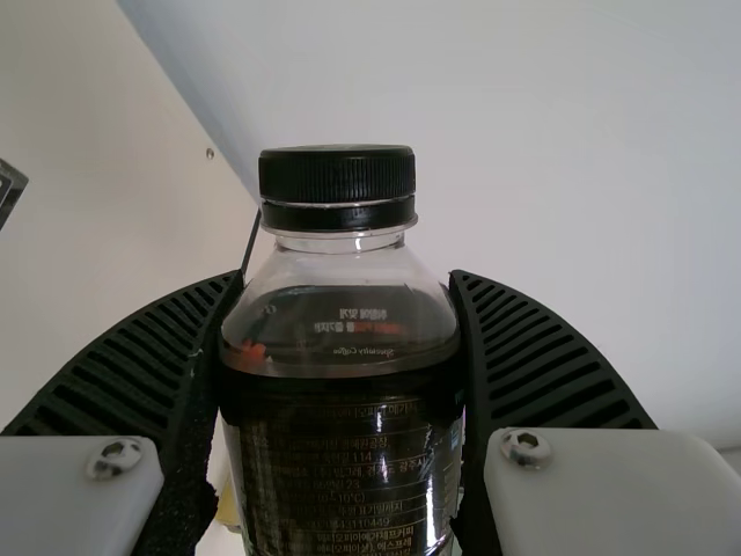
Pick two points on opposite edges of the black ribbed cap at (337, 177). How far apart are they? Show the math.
Actual span ≈ 1.8 cm
Edges: (337, 145), (337, 231)
Apparent span = 231 - 145 = 86 px
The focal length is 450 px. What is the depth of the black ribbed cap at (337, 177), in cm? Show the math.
Distance = focal length * actual span / apparent span = 450 * 1.8 / 86 = 9.4 cm
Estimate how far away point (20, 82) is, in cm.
36.0
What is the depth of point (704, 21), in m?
0.440
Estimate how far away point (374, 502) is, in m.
0.093
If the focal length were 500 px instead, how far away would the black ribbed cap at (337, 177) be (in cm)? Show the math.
Distance = focal length * actual span / apparent span = 500 * 1.8 / 86 = 10.5 cm
